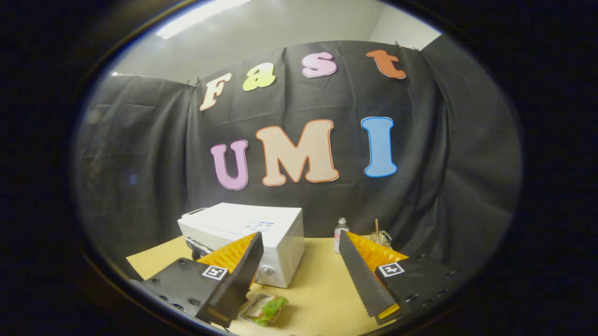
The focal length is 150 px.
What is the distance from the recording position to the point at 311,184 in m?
0.653

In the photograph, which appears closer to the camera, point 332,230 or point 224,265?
point 224,265

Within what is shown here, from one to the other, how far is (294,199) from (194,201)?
29.33 inches

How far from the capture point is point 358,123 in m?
0.582

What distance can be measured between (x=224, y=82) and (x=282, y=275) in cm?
120.7

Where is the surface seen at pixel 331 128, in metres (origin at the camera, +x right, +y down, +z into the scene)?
(0.138, -0.211, 0.608)

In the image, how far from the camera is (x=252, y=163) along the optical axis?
71.2 centimetres

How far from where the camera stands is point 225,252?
96mm

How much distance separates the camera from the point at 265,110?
68.2cm

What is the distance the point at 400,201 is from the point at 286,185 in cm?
54.8

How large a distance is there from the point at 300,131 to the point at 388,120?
41.0 cm

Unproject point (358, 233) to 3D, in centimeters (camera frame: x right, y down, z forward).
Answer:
(28.5, 34.0, 63.2)

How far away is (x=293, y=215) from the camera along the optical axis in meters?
0.488

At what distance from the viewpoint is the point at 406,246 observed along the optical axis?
59.5cm

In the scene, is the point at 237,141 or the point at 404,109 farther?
the point at 237,141

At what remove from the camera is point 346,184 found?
62.1cm

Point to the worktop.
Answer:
(317, 289)

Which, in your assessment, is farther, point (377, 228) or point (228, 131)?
point (228, 131)
